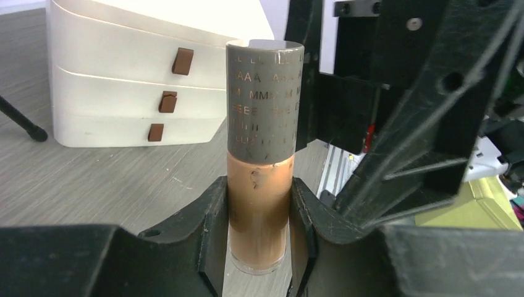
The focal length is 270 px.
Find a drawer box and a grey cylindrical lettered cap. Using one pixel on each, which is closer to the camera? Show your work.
Drawer box: pixel (81, 131), depth ≈ 38.7 cm
Grey cylindrical lettered cap: pixel (264, 62), depth ≈ 9.2 cm
Comparison: 9.2 < 38.7
Closer to the camera: grey cylindrical lettered cap
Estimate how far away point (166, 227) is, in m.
0.076
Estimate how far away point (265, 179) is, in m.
0.114
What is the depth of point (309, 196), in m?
0.109
